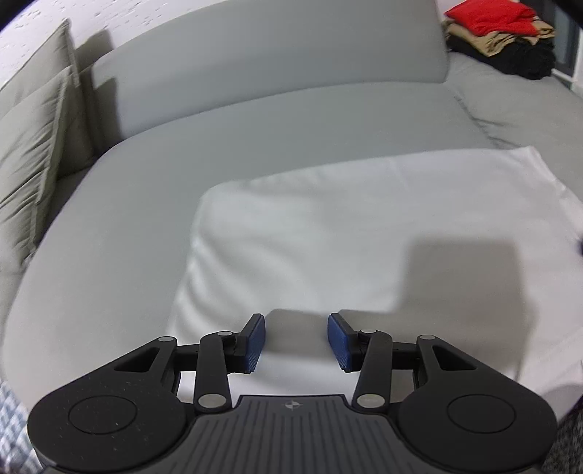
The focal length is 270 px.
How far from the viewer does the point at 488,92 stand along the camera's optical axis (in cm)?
31.7

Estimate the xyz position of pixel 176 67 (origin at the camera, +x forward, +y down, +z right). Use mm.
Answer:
(440, -412, -255)

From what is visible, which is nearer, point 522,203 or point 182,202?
point 522,203

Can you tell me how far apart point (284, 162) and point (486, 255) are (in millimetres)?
231

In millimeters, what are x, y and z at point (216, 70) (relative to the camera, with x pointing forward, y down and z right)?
(446, -384, -160)

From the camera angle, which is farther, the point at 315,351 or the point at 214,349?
the point at 315,351

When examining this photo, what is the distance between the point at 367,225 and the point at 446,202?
3.20 inches

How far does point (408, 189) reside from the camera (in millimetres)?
225

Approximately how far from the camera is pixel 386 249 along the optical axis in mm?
186

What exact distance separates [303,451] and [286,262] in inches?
5.86

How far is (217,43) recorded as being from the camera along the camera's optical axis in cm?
41.2

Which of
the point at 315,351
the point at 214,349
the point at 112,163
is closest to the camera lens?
the point at 214,349

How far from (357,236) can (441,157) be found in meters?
0.162

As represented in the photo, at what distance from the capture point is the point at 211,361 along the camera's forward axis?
0.261 feet

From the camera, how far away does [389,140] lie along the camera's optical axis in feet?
0.983

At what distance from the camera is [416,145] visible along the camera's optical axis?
0.939ft

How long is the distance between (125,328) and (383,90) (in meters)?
0.509

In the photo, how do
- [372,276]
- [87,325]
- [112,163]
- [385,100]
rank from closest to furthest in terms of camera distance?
[372,276]
[87,325]
[385,100]
[112,163]

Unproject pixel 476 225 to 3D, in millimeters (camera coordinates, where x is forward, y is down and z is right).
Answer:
(186, -26, 150)

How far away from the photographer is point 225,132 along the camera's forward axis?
1.241ft

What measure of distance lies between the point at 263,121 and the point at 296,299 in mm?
316

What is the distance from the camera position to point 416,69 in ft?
1.350

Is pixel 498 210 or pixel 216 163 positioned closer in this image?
pixel 498 210
